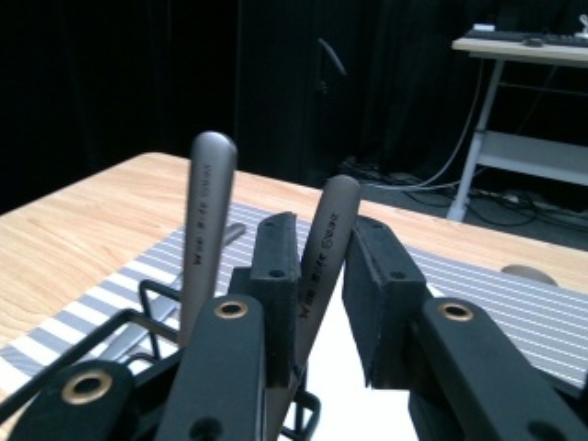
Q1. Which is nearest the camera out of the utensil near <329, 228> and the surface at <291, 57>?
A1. the utensil near <329, 228>

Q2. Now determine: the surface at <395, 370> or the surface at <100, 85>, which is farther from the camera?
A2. the surface at <100, 85>

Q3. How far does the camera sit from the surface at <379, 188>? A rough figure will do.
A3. 196 cm

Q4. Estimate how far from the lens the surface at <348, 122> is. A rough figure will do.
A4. 198 cm

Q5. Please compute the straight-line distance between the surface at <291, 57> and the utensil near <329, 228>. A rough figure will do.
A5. 145 cm

